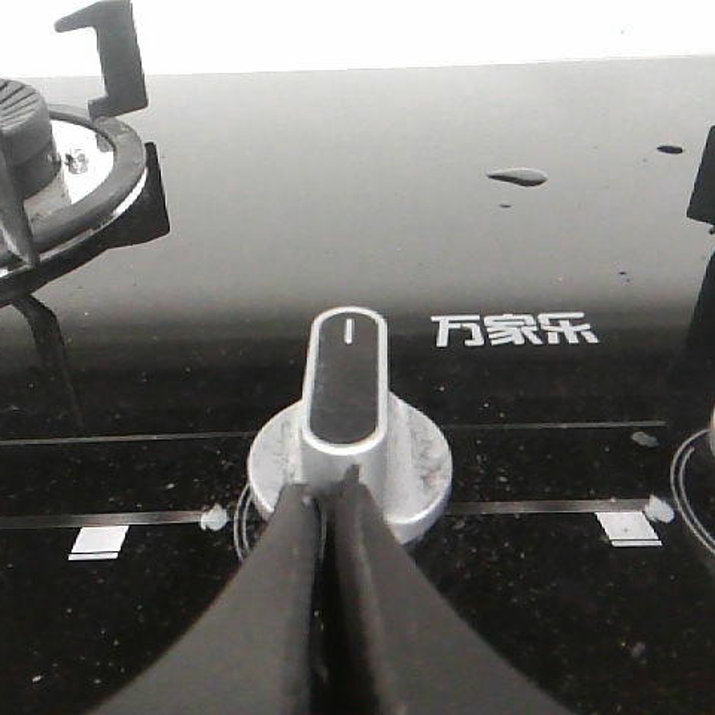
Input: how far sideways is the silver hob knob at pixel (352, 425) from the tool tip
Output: Right by 0.6 cm
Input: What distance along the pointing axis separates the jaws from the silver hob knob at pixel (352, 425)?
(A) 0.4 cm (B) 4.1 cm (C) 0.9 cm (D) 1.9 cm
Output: (D) 1.9 cm
